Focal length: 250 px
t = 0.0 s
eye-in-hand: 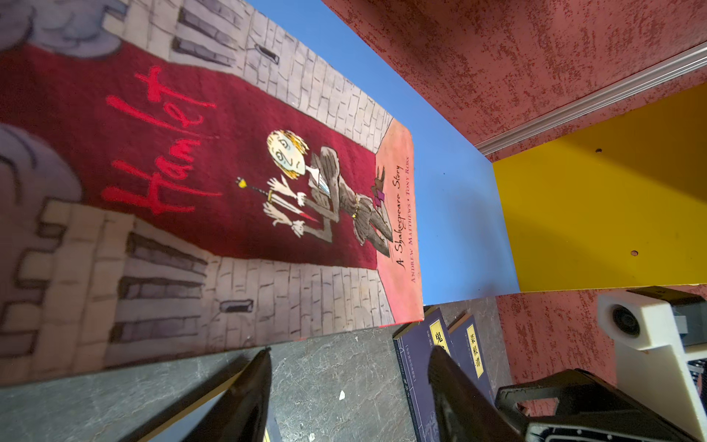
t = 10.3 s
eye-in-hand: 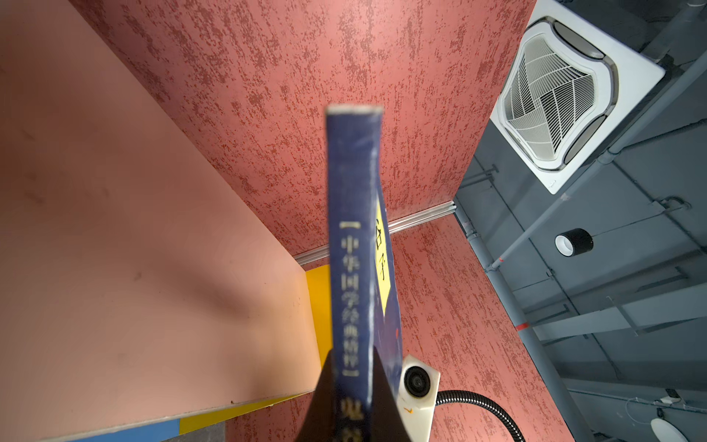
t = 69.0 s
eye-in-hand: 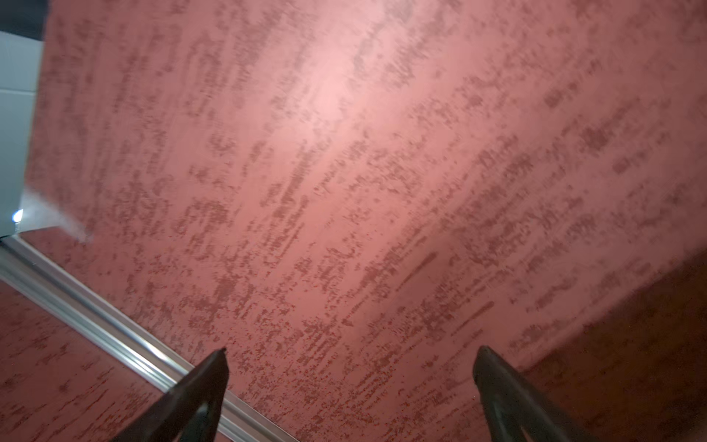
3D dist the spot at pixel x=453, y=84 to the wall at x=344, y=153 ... 11.6 cm.
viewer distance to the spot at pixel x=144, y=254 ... 34.1 cm.
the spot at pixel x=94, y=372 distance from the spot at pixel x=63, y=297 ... 11.3 cm.
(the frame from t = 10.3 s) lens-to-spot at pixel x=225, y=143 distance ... 48.1 cm.
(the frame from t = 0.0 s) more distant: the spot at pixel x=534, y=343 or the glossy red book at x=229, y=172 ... The spot at pixel x=534, y=343.
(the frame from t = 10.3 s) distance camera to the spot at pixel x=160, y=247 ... 15.5 cm.
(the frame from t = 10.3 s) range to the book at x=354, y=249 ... 5.1 cm.
